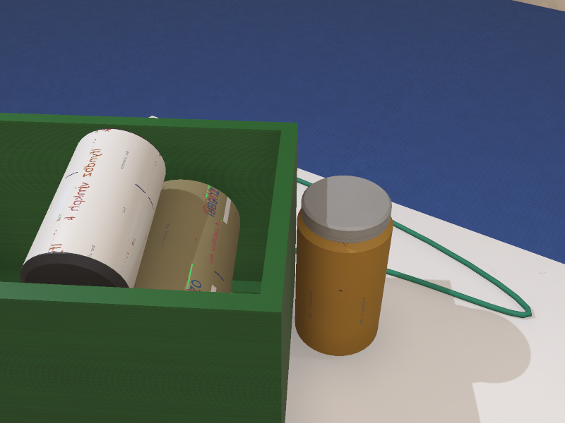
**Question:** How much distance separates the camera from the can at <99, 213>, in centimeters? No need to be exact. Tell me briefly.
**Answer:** 37 cm, roughly.

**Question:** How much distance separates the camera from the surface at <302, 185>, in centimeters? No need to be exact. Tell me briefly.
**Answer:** 70 cm, roughly.

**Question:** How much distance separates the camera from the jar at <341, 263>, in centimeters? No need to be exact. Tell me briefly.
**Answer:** 43 cm, roughly.

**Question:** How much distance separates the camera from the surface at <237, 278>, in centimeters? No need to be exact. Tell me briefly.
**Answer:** 57 cm, roughly.

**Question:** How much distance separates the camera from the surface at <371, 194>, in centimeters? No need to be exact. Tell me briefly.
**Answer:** 45 cm, roughly.

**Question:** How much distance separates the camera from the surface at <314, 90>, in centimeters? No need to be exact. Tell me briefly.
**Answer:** 252 cm, roughly.

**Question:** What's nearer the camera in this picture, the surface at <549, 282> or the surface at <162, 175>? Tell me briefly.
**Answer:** The closer one is the surface at <162, 175>.

